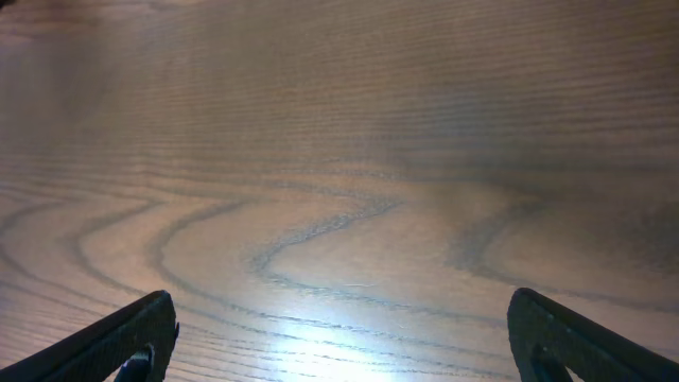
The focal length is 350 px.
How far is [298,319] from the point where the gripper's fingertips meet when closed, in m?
0.146

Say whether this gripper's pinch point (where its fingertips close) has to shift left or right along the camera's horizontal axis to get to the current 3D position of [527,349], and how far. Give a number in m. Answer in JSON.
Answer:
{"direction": "right", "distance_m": 0.048}

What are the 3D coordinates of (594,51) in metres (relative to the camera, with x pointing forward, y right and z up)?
(0.195, 0.148, 0.079)

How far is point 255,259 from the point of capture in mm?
246

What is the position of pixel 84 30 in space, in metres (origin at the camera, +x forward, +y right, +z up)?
(0.346, -0.256, 0.162)

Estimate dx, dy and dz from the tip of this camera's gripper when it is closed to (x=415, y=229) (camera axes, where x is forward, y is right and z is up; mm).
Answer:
(118, 49, 10)

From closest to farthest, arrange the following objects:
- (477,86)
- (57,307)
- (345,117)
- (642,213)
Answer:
1. (642,213)
2. (477,86)
3. (345,117)
4. (57,307)

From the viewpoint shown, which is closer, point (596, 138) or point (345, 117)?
point (596, 138)

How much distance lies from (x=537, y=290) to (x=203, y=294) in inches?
8.71

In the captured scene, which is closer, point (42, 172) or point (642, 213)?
point (642, 213)

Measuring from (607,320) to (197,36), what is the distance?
1.143 feet

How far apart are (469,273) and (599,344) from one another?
14.0 centimetres

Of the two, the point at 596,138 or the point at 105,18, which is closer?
the point at 596,138

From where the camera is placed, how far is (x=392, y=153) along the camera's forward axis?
0.225 meters

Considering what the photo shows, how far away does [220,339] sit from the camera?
0.804 feet

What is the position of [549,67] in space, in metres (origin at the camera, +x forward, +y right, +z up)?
(0.201, 0.126, 0.072)

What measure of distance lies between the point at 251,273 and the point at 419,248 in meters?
0.119

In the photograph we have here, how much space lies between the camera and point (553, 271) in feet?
0.610

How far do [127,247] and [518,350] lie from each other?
0.296 m

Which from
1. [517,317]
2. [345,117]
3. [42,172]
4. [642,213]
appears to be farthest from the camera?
[42,172]

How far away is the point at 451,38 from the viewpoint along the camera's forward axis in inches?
8.79

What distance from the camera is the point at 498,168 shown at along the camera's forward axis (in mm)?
203

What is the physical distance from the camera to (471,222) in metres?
0.203

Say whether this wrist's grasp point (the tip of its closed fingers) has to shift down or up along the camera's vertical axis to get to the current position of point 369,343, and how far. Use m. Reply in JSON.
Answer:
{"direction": "down", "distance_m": 0.060}

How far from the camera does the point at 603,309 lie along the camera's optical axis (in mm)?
176

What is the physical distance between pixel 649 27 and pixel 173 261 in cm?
34.3

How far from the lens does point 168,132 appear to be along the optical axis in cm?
29.0
